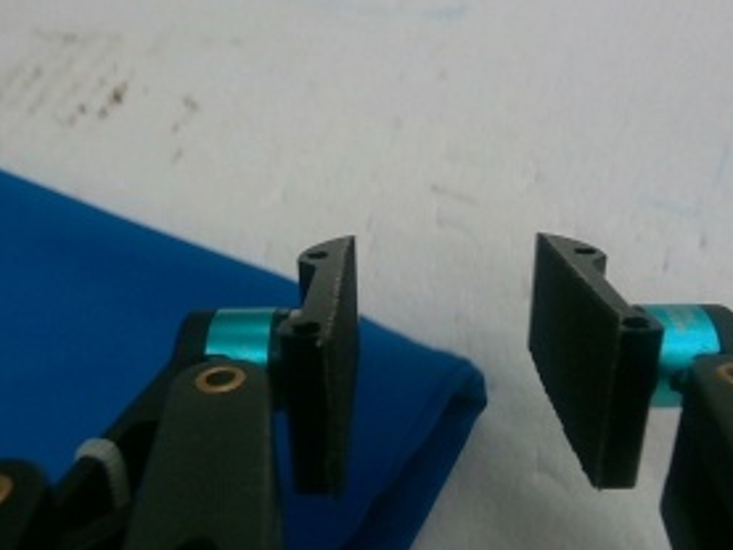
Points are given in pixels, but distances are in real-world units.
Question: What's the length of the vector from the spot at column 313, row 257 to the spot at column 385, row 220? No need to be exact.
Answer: About 49 millimetres, straight-line.

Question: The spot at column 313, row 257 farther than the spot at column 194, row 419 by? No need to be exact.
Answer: The gap is 41 millimetres.

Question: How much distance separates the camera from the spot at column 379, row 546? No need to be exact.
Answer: I'd say 111 millimetres.

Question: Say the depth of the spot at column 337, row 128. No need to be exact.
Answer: 173 millimetres from the camera.

